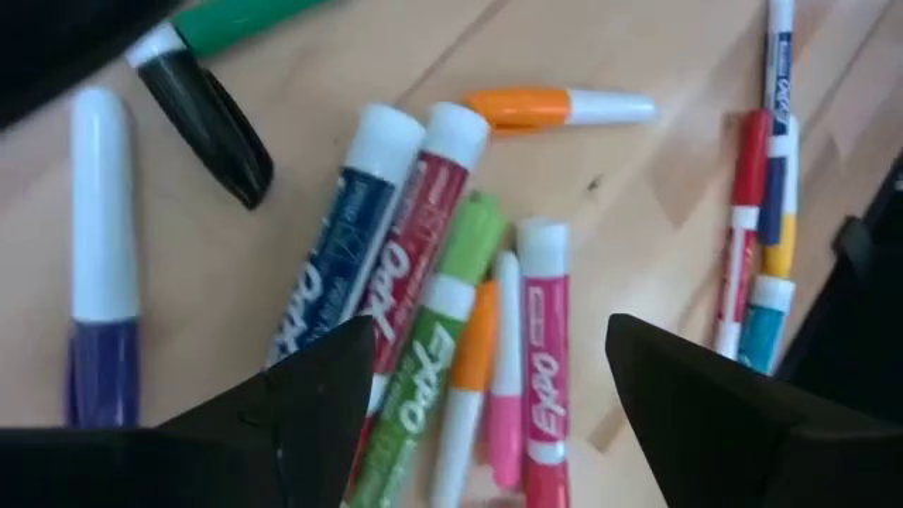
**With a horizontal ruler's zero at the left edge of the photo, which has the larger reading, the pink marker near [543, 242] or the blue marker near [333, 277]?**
the pink marker

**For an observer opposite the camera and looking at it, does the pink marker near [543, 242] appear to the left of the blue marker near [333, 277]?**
yes

